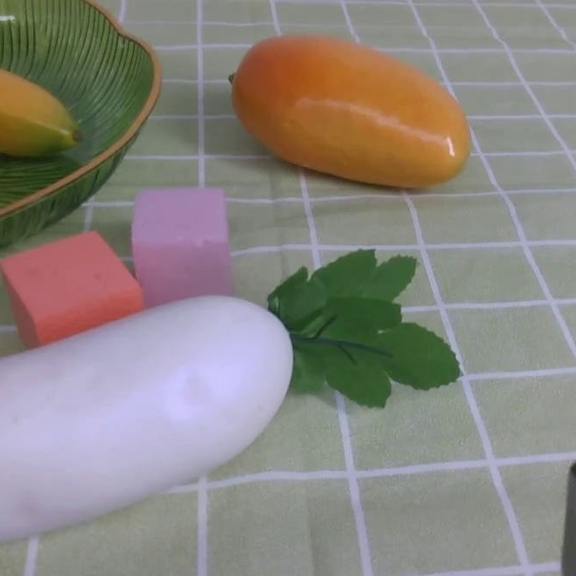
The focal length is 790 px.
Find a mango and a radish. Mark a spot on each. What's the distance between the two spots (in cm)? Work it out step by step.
Mango: pixel (350, 108), depth ≈ 35.4 cm
Radish: pixel (62, 422), depth ≈ 20.3 cm
Offset across the image ≈ 14.1 cm
Depth offset = 35.4 - 20.3 = 15.1 cm
Total distance = √(offset across the image² + depth offset²) = √(14.1² + 15.1²) = 20.7 cm
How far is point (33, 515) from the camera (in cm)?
20.6
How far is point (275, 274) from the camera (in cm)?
32.9
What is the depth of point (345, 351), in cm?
26.1
